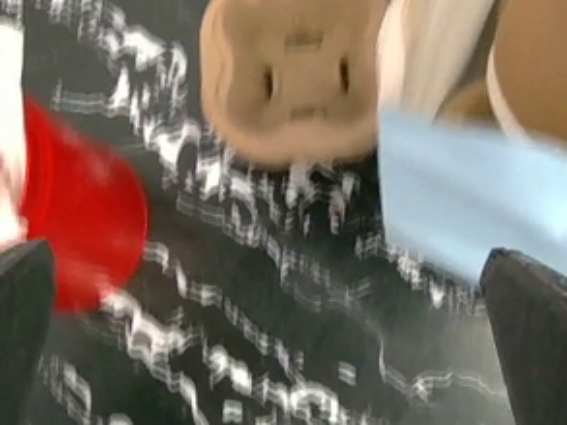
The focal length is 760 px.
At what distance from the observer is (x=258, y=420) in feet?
1.431

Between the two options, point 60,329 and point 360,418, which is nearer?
point 360,418

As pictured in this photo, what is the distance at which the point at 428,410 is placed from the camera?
1.389 ft

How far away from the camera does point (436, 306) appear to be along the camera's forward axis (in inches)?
16.98

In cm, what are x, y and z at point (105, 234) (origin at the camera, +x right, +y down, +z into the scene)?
(-9.5, 1.2, 40.3)

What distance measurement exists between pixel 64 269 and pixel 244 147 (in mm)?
110

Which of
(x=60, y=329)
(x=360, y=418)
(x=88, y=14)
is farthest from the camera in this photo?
(x=88, y=14)

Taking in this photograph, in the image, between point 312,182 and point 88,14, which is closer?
point 312,182

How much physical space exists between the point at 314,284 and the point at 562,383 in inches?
13.02

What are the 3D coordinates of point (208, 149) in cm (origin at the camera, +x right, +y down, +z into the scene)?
(-4.7, -3.9, 46.6)

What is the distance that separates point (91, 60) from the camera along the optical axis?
48.8 cm

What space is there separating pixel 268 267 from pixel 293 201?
0.137 feet

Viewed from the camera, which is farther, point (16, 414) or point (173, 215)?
point (173, 215)

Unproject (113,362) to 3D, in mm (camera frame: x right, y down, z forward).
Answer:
(-101, 89, 454)

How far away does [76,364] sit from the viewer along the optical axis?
45.7 cm

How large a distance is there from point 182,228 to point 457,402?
188 mm

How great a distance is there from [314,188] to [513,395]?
12.60 inches

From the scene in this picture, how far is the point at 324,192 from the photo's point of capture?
17.76 inches

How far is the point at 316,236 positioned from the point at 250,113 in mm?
84

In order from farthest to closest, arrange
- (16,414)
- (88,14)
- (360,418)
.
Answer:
(88,14) → (360,418) → (16,414)

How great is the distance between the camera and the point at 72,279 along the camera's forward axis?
1.309 ft

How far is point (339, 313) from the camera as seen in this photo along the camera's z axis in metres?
0.439

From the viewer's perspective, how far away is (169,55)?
0.480 metres
